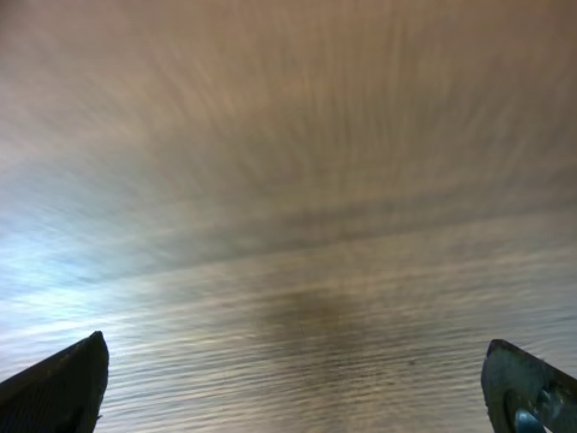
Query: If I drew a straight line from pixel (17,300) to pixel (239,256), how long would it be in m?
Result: 0.09 m.
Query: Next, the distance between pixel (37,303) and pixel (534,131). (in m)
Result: 0.20 m.
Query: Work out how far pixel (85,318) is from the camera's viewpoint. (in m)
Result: 0.15 m.
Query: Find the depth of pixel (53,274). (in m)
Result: 0.15 m.
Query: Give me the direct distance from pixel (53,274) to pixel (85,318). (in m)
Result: 0.02 m.
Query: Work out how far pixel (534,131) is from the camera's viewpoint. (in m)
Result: 0.14 m.
